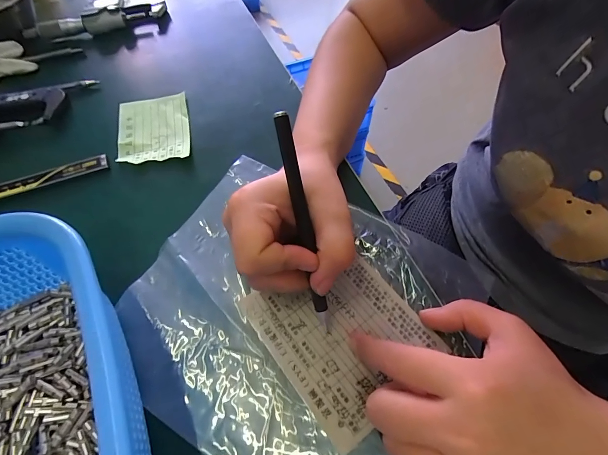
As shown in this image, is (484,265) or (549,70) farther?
(484,265)

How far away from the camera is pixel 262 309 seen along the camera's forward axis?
22.8 centimetres

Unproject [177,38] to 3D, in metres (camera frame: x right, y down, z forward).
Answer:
(-0.151, -0.226, 0.399)

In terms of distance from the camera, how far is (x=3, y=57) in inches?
13.85

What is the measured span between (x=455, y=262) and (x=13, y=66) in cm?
47.2

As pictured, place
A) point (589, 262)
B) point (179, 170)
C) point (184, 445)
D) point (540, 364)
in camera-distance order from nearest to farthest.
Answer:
point (540, 364), point (184, 445), point (589, 262), point (179, 170)

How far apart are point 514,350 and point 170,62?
1.367ft

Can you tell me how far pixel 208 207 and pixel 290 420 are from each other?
164mm

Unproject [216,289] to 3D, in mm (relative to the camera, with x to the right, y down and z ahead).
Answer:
(-61, 44, 235)

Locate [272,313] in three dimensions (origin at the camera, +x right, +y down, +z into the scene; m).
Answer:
(-0.022, 0.059, 0.227)

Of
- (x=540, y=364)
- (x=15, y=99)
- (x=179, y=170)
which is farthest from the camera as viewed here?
(x=15, y=99)

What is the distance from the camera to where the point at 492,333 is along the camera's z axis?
0.617 feet

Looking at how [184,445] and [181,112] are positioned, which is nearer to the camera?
[184,445]

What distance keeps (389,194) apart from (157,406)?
1093 millimetres

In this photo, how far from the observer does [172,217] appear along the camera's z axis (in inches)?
10.78

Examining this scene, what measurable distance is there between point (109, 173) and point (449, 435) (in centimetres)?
30.8

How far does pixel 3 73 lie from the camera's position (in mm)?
349

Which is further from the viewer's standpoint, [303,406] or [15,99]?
[15,99]

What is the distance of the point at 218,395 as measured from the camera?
20.3cm

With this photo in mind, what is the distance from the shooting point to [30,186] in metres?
0.28

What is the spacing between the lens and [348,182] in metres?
0.28

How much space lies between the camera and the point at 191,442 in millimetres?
191

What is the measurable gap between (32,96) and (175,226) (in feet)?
0.69
